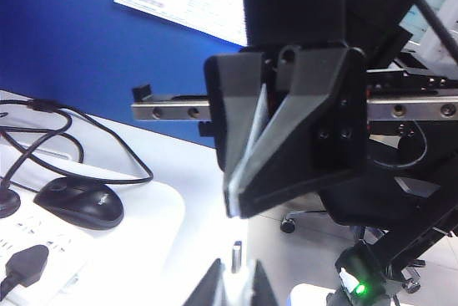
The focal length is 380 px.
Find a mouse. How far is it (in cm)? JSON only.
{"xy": [86, 203], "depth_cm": 47.9}
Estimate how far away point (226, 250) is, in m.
0.605
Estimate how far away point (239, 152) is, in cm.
11.9
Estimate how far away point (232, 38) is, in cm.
66.4
